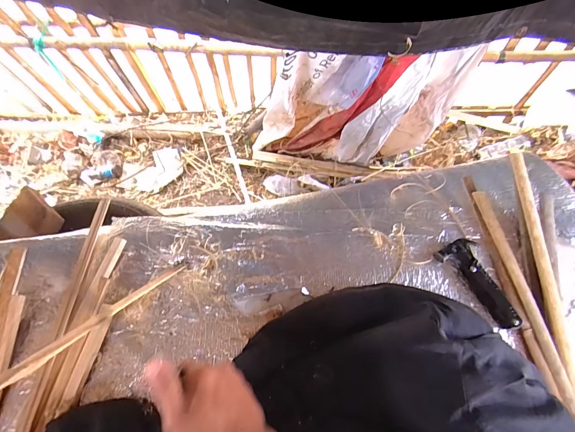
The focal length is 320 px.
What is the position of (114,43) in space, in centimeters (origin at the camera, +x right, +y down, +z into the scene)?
(-59.3, -59.1, 111.0)

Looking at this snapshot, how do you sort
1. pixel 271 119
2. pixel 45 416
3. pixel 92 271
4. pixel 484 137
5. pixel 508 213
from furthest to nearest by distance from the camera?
1. pixel 484 137
2. pixel 271 119
3. pixel 508 213
4. pixel 92 271
5. pixel 45 416

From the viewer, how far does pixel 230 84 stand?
1.35 metres

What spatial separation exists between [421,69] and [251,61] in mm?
641

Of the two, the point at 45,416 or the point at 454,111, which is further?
the point at 454,111

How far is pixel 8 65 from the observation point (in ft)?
4.44

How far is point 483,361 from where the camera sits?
0.38m

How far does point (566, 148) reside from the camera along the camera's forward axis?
4.303 feet

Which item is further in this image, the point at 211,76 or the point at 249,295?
the point at 211,76

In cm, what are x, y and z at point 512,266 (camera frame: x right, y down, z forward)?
(39.0, 8.7, 56.3)

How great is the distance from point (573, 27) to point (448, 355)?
95.5cm

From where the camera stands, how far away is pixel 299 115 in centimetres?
121.6

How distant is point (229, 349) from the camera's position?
507mm

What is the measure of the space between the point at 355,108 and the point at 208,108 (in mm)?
734

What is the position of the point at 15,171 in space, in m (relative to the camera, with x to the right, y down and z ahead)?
(-1.226, -0.201, 1.462)

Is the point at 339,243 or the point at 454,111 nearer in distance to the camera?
the point at 339,243

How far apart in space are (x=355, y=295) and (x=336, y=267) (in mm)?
101

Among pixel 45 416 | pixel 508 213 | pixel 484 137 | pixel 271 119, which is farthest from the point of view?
pixel 484 137

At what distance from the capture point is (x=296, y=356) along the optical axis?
19.22 inches

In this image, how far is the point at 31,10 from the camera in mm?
1020

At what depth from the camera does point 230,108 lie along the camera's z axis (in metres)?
1.46

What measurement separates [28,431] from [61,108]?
1494 millimetres

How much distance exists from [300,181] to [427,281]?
78.3 centimetres
